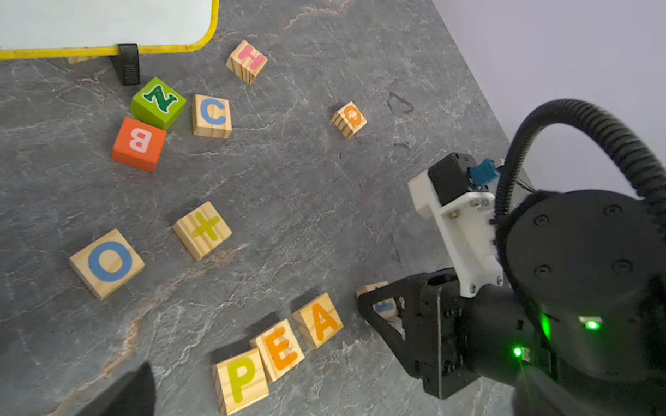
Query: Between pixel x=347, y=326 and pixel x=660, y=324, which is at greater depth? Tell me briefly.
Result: Of pixel x=347, y=326 and pixel x=660, y=324, the more remote from the camera is pixel x=347, y=326.
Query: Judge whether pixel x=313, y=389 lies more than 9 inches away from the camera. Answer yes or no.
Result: Yes
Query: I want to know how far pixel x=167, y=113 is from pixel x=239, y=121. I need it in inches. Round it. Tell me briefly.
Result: The real-world distance between pixel x=167, y=113 and pixel x=239, y=121 is approximately 3 inches.
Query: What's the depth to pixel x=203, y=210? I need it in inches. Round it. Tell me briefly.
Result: Pixel x=203, y=210 is at a depth of 11 inches.
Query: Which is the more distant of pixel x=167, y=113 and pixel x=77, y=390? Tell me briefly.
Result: Ranking pixel x=167, y=113 and pixel x=77, y=390 by depth, the farther comes out as pixel x=167, y=113.
